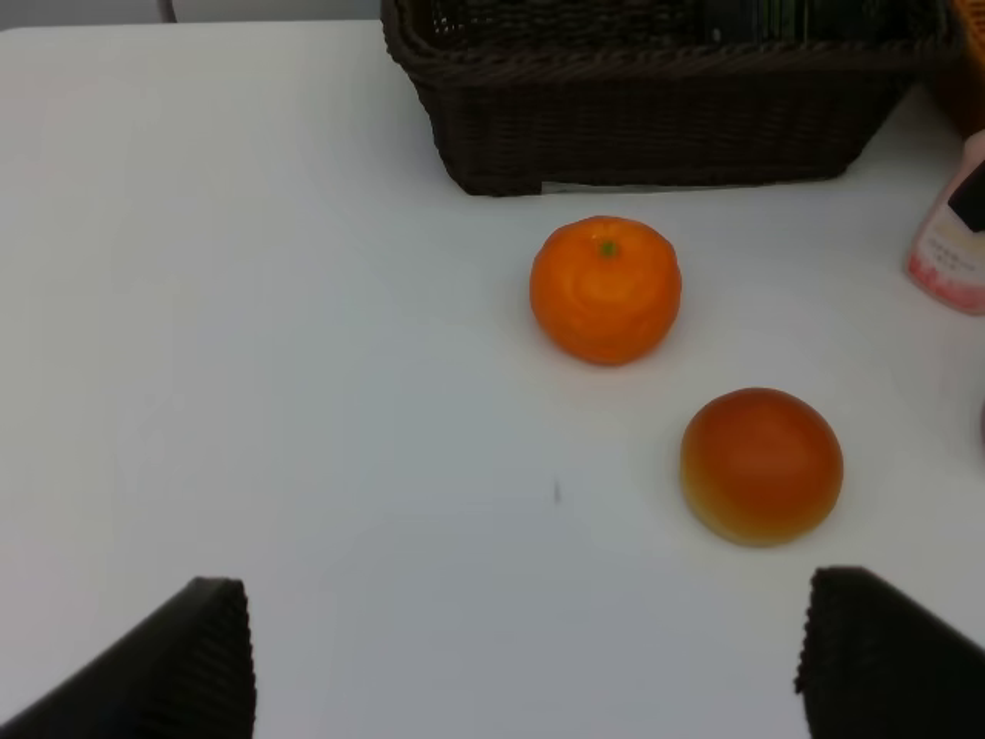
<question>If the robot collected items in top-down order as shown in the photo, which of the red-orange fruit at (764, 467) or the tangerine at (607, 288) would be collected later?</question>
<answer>The red-orange fruit</answer>
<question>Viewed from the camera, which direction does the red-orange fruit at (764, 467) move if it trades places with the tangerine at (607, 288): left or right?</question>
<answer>Left</answer>
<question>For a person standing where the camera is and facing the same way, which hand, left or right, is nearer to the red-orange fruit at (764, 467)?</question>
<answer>Right</answer>
